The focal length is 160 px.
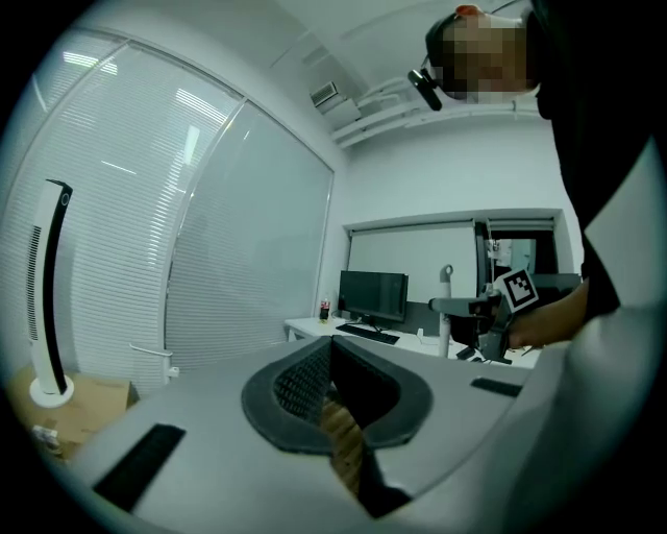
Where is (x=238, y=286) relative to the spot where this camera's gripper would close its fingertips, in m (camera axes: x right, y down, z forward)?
(-0.604, 0.091, 0.803)

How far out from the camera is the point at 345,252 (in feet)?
5.968

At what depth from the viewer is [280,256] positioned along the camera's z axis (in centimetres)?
117.2

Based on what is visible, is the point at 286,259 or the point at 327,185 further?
the point at 327,185

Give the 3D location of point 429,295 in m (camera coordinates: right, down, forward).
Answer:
(0.847, 0.275, 1.210)

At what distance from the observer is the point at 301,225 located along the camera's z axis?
1.328m

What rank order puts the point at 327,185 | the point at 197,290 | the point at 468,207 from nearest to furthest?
the point at 197,290
the point at 468,207
the point at 327,185

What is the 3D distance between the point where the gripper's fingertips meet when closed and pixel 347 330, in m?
1.037

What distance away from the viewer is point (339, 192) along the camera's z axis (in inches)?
68.00

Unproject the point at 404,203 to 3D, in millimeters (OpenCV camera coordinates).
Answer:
(698, -571, 1363)

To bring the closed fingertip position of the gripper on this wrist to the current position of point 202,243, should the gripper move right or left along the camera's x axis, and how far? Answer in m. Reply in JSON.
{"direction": "left", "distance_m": 0.735}

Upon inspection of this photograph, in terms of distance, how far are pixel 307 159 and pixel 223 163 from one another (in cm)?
82.3

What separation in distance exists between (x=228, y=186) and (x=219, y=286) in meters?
0.628

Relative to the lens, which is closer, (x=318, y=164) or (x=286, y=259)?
(x=286, y=259)

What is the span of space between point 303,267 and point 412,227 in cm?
110.6

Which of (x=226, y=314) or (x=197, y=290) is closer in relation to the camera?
(x=197, y=290)

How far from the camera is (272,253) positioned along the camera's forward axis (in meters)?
1.113

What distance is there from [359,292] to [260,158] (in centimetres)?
132.6

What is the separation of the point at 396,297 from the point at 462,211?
908 millimetres

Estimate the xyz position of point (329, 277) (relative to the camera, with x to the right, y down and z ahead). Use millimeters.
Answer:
(-17, 146, 1599)

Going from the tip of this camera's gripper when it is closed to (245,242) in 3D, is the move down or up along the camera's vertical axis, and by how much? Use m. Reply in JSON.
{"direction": "up", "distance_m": 0.193}

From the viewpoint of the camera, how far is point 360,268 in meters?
1.688

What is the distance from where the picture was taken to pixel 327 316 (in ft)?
4.392

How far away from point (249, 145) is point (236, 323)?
124.5 centimetres

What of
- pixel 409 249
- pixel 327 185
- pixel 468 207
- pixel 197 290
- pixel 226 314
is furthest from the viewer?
pixel 327 185

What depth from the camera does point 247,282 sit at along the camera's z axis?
0.964m

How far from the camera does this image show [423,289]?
4.115 feet
